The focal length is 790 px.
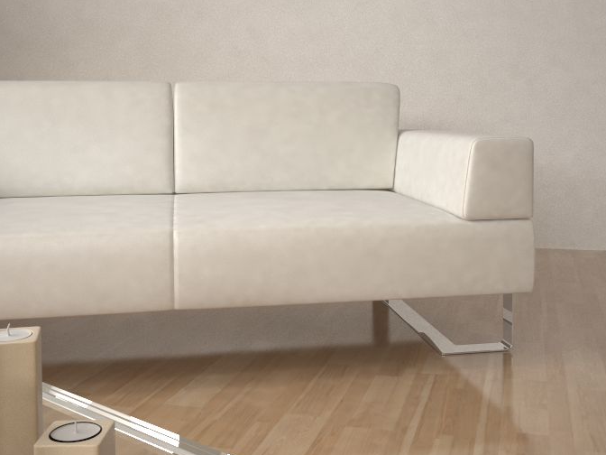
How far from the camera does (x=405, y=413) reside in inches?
68.1

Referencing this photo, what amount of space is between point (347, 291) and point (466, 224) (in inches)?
13.2

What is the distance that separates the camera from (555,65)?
3.53m

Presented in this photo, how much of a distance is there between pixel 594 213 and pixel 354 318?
163 cm

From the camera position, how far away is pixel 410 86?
12.2 feet

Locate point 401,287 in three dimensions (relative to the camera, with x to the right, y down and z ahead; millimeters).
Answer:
(238, 142, 1918)

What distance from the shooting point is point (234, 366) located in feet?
6.75

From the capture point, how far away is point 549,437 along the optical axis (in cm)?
159

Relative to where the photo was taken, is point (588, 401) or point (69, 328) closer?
point (588, 401)

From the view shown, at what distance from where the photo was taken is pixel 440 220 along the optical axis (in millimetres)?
1929

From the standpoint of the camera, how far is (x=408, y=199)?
222 centimetres

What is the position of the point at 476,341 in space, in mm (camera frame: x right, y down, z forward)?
(485, 316, 2231)

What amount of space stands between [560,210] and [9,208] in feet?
8.19

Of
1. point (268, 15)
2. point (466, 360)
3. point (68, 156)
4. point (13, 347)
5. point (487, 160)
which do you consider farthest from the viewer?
point (268, 15)

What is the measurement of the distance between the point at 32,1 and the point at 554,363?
11.2 feet

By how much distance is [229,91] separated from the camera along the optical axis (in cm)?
245

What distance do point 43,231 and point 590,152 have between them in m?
2.60

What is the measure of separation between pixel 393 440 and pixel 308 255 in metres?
0.48

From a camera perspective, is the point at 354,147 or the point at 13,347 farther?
the point at 354,147

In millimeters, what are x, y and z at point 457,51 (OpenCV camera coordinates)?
(730, -826, 3642)

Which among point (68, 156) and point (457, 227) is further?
point (68, 156)

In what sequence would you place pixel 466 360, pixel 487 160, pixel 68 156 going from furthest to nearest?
1. pixel 68 156
2. pixel 466 360
3. pixel 487 160

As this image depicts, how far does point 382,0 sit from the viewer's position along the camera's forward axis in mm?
3703
